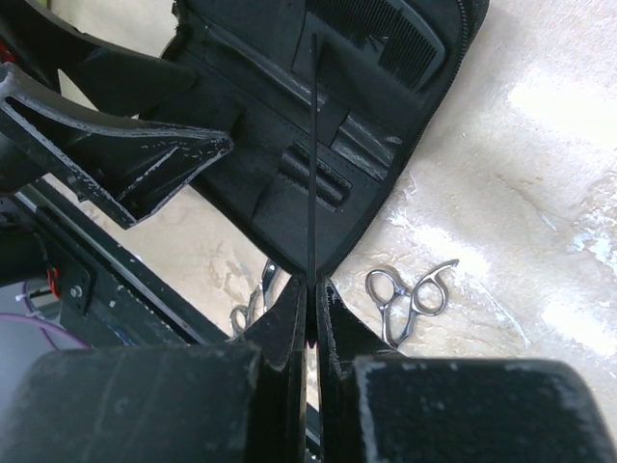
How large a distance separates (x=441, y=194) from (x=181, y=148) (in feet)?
0.528

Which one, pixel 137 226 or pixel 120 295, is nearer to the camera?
pixel 137 226

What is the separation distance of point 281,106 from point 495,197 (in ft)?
0.504

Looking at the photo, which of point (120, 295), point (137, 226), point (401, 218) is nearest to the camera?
point (401, 218)

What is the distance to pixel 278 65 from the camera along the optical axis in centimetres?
26.4

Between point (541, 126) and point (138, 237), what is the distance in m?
0.363

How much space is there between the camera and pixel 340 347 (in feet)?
0.255

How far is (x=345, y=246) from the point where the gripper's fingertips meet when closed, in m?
0.114

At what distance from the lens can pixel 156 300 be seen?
39.9 centimetres

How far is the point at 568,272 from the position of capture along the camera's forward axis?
0.213 meters

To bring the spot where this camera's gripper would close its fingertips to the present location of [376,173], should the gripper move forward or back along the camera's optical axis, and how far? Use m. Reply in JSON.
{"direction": "forward", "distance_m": 0.094}

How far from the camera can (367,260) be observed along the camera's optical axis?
27.1 centimetres

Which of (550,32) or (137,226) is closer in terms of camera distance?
(550,32)

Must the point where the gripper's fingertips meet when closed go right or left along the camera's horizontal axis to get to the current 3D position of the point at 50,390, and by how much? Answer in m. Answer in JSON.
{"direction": "left", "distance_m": 0.021}

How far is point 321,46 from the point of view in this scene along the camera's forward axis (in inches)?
9.66

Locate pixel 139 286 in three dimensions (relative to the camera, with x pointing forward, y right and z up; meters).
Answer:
(0.409, -0.192, -0.054)

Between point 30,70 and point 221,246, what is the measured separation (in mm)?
179

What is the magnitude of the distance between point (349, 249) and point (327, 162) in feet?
0.199

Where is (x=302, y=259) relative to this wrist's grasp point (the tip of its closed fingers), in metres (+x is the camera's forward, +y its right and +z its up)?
(0.127, -0.009, 0.002)

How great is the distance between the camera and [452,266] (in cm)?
24.3

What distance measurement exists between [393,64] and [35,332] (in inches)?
23.17

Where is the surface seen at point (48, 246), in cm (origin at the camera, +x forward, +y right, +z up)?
(45.0, -32.1, -1.1)

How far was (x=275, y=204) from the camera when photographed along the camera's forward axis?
0.919ft

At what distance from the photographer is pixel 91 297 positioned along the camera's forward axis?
0.444 m

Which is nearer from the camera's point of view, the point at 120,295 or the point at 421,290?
the point at 421,290

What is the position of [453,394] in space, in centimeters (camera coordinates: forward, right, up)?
(3.1, 1.1, -1.3)

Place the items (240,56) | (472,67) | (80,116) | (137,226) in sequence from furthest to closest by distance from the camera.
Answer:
(137,226) > (240,56) > (472,67) > (80,116)
